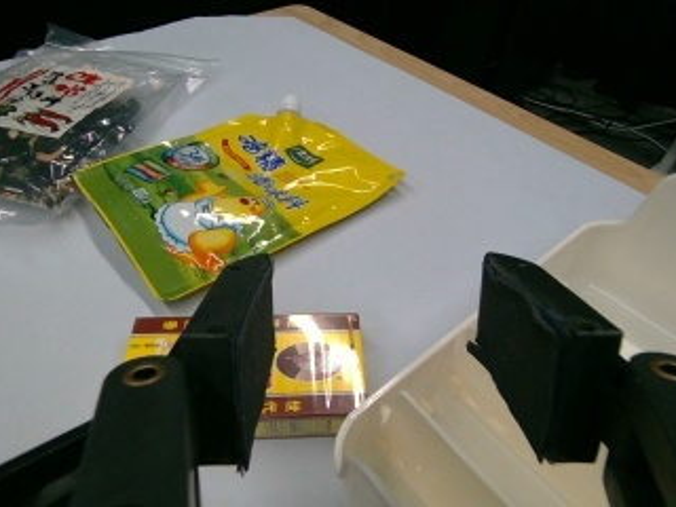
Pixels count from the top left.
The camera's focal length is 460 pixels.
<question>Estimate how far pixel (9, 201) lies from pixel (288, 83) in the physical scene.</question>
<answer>About 27.7 centimetres.</answer>
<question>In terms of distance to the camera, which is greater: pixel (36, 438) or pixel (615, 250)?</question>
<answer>Probably pixel (615, 250).</answer>
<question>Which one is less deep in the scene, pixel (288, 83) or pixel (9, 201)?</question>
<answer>Going with pixel (9, 201).</answer>
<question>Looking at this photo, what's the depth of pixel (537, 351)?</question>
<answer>Somewhere near 7.5 centimetres.</answer>
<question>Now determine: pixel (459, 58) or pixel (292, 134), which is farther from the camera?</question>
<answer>The farther one is pixel (459, 58).</answer>
